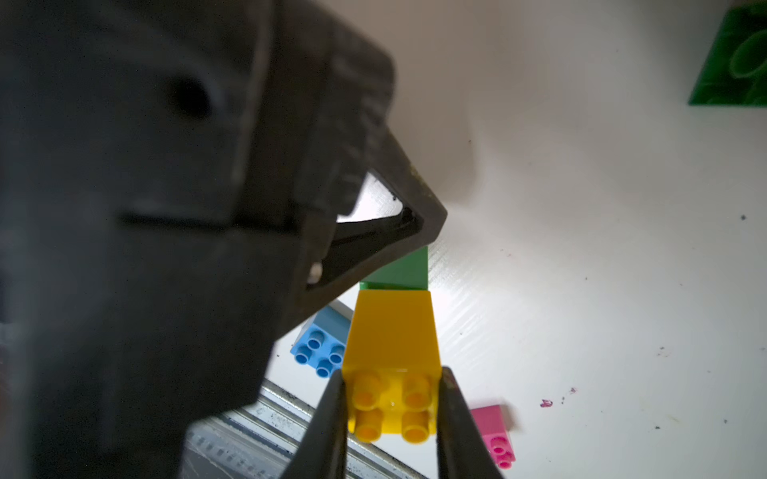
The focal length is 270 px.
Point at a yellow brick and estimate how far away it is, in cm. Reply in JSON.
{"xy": [392, 366], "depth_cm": 8.4}
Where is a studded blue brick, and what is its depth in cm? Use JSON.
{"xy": [318, 350], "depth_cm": 16.8}
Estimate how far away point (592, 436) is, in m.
0.206
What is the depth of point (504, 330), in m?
0.172
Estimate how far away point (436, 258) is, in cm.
15.5
